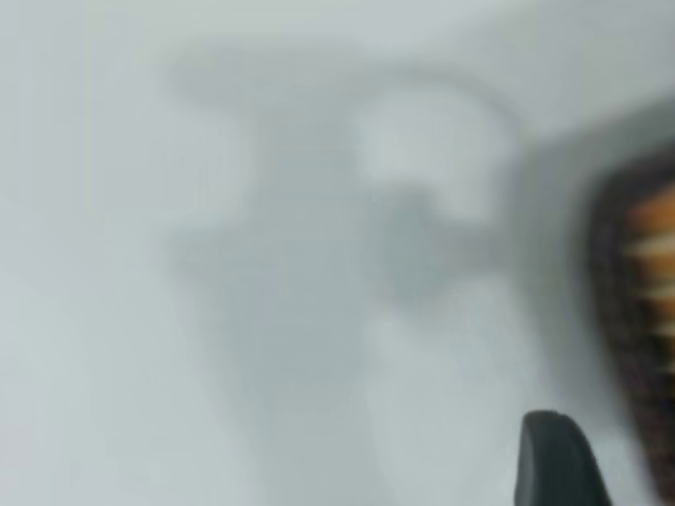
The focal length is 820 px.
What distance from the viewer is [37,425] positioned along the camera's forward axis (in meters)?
0.43

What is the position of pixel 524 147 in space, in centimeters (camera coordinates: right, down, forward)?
(9.2, -5.2, 40.7)

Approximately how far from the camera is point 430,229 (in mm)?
413

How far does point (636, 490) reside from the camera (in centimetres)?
42.8

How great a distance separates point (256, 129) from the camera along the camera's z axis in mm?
407

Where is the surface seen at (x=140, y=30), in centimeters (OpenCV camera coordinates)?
(-9.2, -10.5, 40.0)

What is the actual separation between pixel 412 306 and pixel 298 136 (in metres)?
0.10

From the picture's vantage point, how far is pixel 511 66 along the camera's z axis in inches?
15.81

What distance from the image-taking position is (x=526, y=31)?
399 millimetres

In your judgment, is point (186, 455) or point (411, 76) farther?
point (186, 455)

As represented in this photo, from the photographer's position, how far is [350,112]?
0.41 metres

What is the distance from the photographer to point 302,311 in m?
0.42

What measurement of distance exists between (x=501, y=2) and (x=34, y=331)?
0.28 m

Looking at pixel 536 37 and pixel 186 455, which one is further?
pixel 186 455

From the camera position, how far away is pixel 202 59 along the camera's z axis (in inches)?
15.82

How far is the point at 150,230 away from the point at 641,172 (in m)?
0.24

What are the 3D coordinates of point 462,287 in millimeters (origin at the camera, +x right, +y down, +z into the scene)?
(64, 17, 416)

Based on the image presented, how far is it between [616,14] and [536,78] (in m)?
0.05

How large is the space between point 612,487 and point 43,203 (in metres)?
0.32

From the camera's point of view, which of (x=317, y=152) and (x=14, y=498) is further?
(x=14, y=498)

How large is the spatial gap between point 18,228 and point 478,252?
22.7 centimetres
